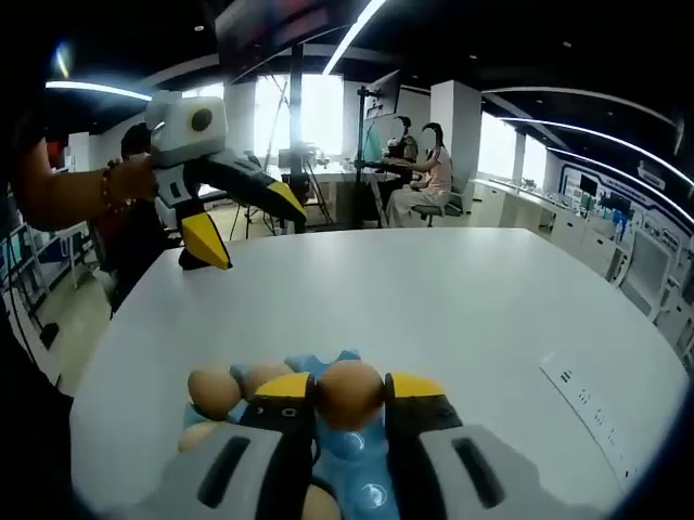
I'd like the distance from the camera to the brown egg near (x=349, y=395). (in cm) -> Approx. 9.4cm
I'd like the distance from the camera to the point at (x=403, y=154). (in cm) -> Approx. 212.2cm
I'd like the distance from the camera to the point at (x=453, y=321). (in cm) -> Approx. 26.3cm
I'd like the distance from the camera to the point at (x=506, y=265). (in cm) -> Approx. 40.8cm
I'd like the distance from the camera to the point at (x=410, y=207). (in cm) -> Approx. 178.3cm
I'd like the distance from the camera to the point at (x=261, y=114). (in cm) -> Approx. 317.2cm
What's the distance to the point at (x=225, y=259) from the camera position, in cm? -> Approx. 12.7cm
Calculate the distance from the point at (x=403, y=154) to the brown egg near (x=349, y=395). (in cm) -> Approx. 243.7cm
